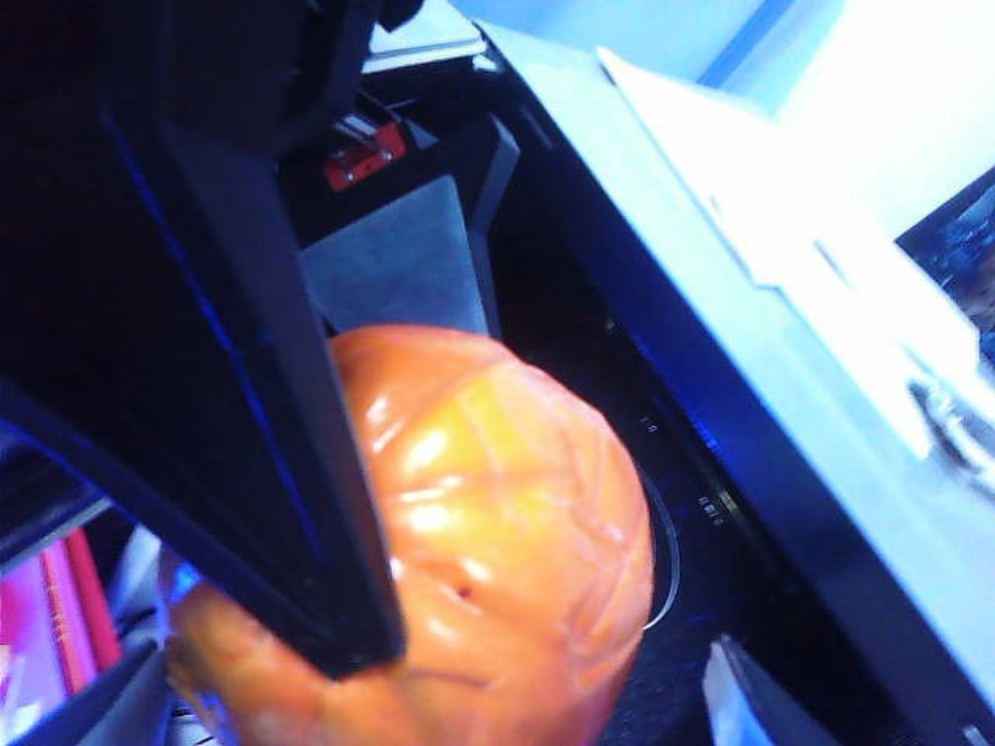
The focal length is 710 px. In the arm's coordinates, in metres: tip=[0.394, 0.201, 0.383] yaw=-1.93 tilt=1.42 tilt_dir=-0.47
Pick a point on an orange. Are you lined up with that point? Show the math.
Orange: pixel (498, 515)
Going straight down, the gripper lands at: (440, 645)
Offset right in the picture: about -0.005 m, ignoring height (the point only appears right of the landing spot because of the viewpoint)
Offset up in the picture: about 0.008 m
Picture right, in the arm's axes = (cos(yaw), sin(yaw)) = (cos(-1.93), sin(-1.93)) = (-0.352, -0.936)
Picture up, in the arm's axes = (-sin(yaw), cos(yaw)) = (0.936, -0.352)
Move = offset right * picture right + offset up * picture up = -0.005 * (-0.352, -0.936) + 0.008 * (0.936, -0.352) = (0.009, 0.002) m
Goal = tip + move = (0.394, 0.201) + (0.009, 0.002) = (0.403, 0.203) m
Distance to move = sqrt(0.009^2 + 0.002^2) = 0.009 m
Lined up (within 0.02 m)? 0.009 < 0.02, so yes
